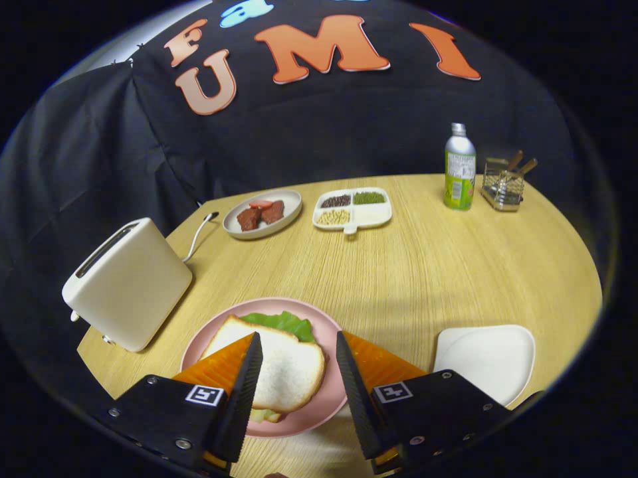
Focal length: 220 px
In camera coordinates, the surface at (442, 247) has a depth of 307 mm.
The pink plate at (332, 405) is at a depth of 137 mm.
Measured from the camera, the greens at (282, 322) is 235 mm away.
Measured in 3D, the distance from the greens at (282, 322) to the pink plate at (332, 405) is 126 mm.
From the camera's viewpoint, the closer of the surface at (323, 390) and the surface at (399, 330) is the surface at (323, 390).
